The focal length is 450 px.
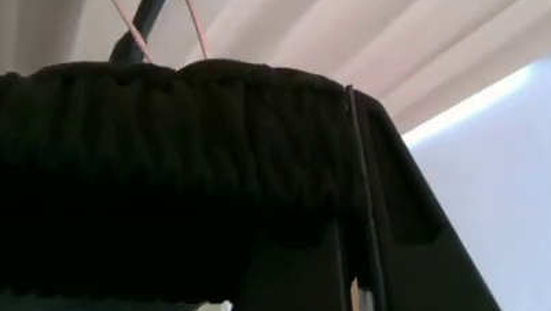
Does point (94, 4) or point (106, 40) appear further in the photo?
point (106, 40)

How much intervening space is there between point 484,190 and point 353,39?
55.6 centimetres

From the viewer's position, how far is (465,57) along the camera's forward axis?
1.112 metres

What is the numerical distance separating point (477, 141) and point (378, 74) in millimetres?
340

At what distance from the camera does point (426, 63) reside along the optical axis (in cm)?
113.3

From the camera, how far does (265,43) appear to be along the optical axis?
993mm

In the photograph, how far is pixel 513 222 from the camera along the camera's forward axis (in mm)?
1101

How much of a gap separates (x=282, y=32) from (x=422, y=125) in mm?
653

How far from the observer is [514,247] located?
3.590 feet

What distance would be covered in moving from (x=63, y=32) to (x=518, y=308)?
1185 millimetres

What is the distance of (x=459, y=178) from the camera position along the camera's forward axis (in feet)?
4.115

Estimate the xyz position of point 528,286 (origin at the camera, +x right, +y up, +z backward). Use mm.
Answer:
(608, -315, -1053)

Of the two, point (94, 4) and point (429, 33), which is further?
point (429, 33)

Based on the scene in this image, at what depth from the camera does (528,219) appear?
1068mm

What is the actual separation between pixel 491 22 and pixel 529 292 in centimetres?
64.5

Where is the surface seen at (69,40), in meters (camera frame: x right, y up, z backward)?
(-0.404, 0.227, -0.891)

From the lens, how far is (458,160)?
1264 mm

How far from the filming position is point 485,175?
1184mm

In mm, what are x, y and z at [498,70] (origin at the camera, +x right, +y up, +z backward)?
(600, 227, -1152)

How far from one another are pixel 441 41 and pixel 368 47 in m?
0.178
